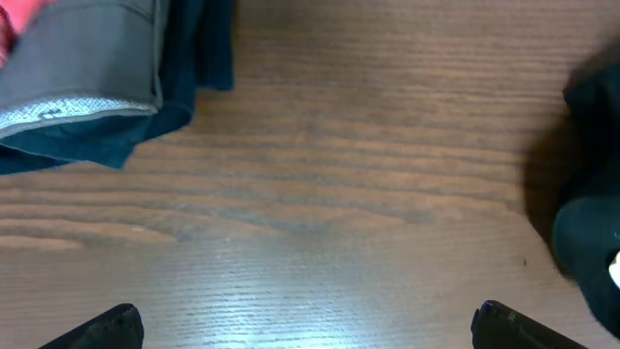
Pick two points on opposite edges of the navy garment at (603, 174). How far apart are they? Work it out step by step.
Real size ≈ 18.8 cm
Edges: (603, 71), (603, 325)
Apparent size = 325 - 71 = 254 px
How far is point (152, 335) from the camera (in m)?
0.242
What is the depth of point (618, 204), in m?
0.224
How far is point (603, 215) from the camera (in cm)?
23.2
